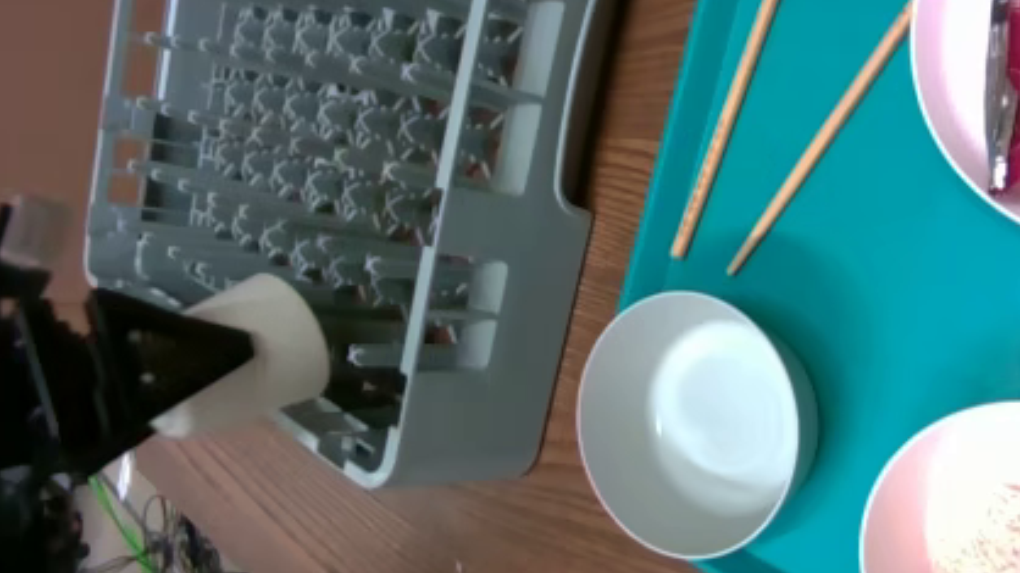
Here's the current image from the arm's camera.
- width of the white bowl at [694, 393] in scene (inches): 4.5
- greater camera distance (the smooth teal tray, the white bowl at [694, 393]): white bowl
